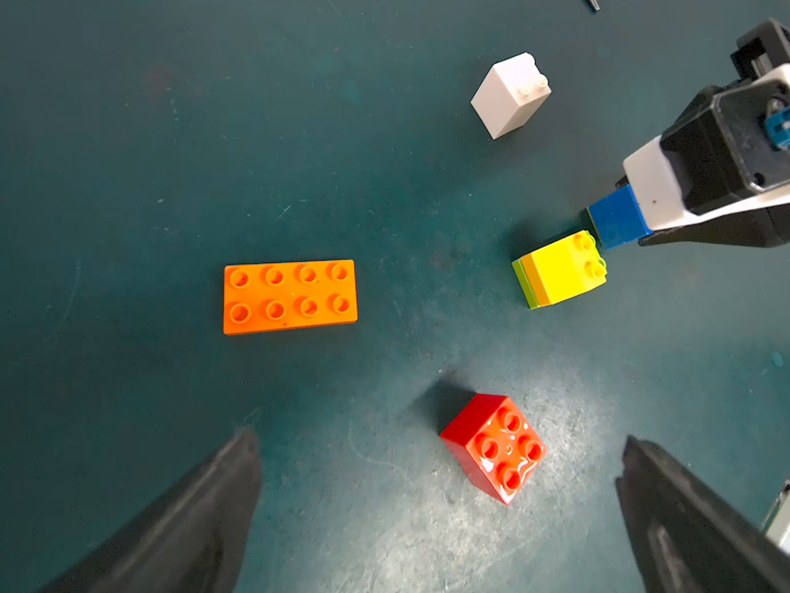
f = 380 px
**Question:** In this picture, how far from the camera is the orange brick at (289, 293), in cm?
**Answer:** 19.5 cm

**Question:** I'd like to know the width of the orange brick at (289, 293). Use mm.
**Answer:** 31 mm

